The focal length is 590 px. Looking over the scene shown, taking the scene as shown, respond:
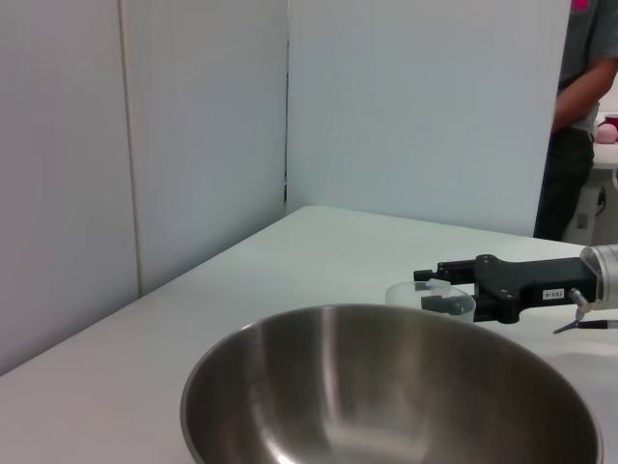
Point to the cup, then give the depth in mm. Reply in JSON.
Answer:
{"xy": [454, 307], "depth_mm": 479}

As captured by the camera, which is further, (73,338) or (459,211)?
(459,211)

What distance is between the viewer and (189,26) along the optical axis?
2.170 feet

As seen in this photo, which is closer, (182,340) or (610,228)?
(182,340)

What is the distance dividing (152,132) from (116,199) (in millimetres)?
85

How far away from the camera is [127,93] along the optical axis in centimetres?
58.2

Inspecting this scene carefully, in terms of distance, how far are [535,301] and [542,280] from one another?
1.8 centimetres

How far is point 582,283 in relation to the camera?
49.0 centimetres

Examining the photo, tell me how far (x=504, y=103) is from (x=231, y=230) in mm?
419

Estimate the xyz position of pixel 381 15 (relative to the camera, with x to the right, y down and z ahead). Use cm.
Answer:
(11.4, -31.2, 84.8)

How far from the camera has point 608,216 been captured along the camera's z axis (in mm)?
1700

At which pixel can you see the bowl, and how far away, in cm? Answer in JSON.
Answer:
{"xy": [387, 386], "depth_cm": 41.5}

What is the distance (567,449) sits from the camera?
1.028ft

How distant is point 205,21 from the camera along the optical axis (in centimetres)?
68.9

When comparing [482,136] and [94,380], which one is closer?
[94,380]

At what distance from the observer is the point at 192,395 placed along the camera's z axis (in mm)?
316

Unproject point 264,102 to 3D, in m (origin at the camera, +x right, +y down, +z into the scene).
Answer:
(-0.056, -0.192, 0.863)

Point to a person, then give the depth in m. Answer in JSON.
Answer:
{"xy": [580, 116], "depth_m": 1.489}

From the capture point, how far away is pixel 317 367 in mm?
414

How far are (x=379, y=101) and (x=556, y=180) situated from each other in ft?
2.549
